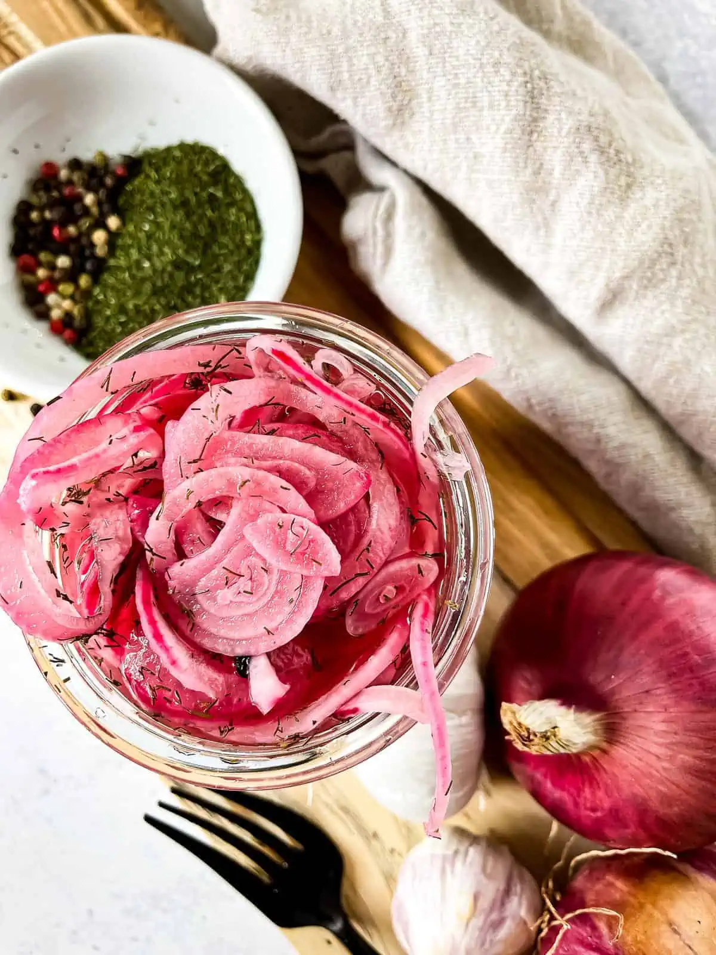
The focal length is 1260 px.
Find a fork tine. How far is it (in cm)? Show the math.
Position in the image: (221, 866)
Edge pixels: (145, 814), (272, 905)
Size in the image = √((272 − 145)² + (905 − 814)²) = 156 px
Actual size ≈ 3.8 cm
Distance = focal length × actual size ÷ size in the image = 1260 × 3.8 ÷ 156 = 30.7 cm
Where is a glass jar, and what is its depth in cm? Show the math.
Position in the image: (451, 604)
Edge pixels: (211, 783), (391, 344)
Size in the image = √((391 − 211)² + (783 − 344)²) = 474 px
Actual size ≈ 9.6 cm
Distance = focal length × actual size ÷ size in the image = 1260 × 9.6 ÷ 474 = 25.5 cm
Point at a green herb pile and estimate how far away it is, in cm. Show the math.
Position in the image: (175, 243)
Edge pixels: (96, 356), (228, 165)
Size in the image = √((228 − 96)² + (356 − 165)²) = 232 px
Actual size ≈ 5.7 cm
Distance = focal length × actual size ÷ size in the image = 1260 × 5.7 ÷ 232 = 31.0 cm
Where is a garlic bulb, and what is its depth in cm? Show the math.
Position in the image: (417, 754)
Edge pixels: (389, 808), (480, 680)
Size in the image = √((480 − 389)² + (808 − 680)²) = 157 px
Actual size ≈ 3.6 cm
Distance = focal length × actual size ÷ size in the image = 1260 × 3.6 ÷ 157 = 28.9 cm
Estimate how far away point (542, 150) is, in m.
0.284
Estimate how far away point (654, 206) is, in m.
0.284
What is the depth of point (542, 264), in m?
0.292
